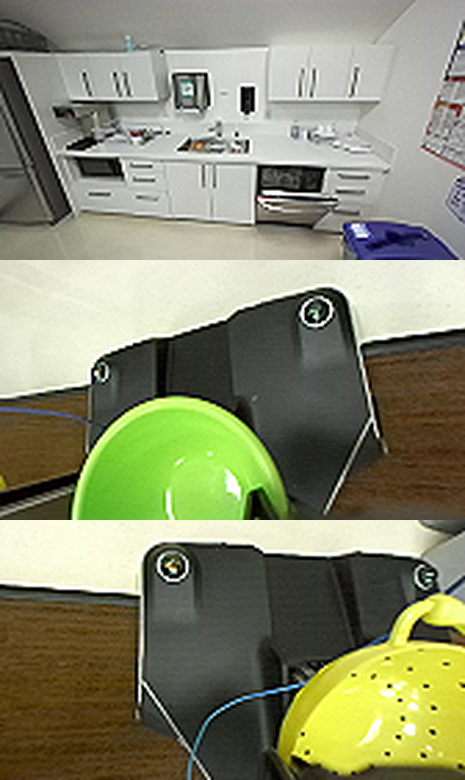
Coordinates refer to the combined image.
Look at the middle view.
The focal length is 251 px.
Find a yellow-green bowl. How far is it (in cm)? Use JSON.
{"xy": [172, 469], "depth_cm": 17.4}
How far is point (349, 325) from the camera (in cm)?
42.1
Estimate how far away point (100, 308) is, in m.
0.98
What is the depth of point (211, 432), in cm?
16.4
